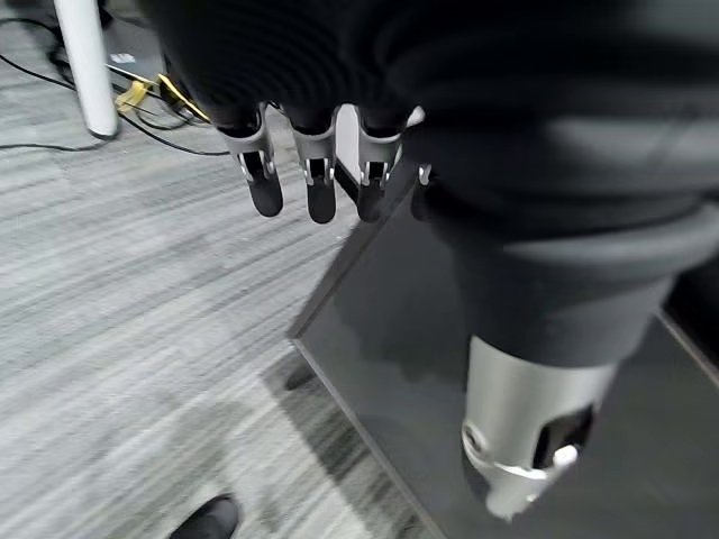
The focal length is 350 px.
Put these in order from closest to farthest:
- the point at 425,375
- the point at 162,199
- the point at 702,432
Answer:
the point at 702,432, the point at 425,375, the point at 162,199

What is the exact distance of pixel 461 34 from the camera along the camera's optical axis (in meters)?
0.05

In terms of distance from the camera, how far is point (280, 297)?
0.74 meters

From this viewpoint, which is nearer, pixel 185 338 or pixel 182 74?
pixel 182 74

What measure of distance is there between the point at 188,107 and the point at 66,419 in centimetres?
71.9

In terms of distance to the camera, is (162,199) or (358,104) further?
(162,199)

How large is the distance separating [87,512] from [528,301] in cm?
67.7

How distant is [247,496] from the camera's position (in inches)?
22.20

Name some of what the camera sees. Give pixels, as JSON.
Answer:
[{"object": "dark cabinet panel", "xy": [393, 371]}]

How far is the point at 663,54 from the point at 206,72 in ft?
0.24

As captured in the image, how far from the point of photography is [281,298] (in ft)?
2.42

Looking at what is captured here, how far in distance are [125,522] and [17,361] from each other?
0.30 m

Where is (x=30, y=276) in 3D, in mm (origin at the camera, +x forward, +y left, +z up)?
(603, 575, 23)

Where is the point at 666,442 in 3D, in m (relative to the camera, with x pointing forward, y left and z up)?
(0.209, -0.179, -0.091)

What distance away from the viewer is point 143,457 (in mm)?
543

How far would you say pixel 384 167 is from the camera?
14.6cm

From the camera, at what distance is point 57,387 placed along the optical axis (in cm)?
54.5

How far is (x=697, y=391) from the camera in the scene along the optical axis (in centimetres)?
18.6
